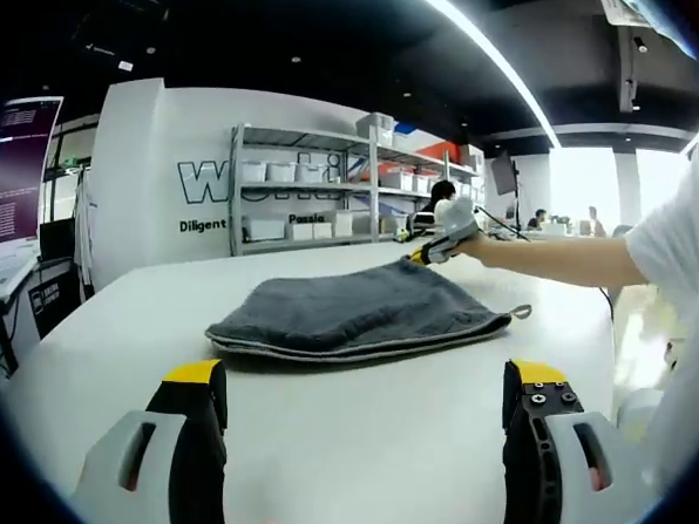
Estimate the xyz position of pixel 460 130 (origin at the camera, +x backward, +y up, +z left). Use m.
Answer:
(-4.122, 2.636, -2.196)

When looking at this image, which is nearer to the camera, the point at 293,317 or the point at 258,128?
the point at 293,317

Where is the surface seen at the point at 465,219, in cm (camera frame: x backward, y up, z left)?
(-42.3, 7.8, -21.5)

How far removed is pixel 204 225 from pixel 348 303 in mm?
2517

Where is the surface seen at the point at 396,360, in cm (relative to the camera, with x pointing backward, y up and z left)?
(-22.7, -9.7, -4.6)

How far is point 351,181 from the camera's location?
3.243 m

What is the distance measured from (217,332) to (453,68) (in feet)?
11.595

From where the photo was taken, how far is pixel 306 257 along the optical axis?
937 millimetres

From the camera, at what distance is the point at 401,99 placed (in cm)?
304.8

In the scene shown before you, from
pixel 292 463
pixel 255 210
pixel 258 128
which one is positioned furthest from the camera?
pixel 255 210

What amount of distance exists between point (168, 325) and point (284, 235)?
235.4 cm

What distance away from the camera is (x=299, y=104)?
8.897 ft

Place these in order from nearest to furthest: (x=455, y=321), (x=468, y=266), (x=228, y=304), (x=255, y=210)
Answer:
(x=455, y=321) → (x=228, y=304) → (x=468, y=266) → (x=255, y=210)

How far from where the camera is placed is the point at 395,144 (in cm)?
300.4

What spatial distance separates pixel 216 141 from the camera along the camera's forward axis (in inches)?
87.35

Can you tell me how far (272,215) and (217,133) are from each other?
1.187 metres

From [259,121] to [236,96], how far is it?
1.526 ft

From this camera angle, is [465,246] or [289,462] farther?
[465,246]

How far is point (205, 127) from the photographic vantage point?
2.109 m

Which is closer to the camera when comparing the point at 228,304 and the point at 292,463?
the point at 292,463

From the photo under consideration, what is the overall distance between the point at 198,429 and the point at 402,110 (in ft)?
13.917

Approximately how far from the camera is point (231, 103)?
2.225m

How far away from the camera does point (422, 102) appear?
3.141 meters
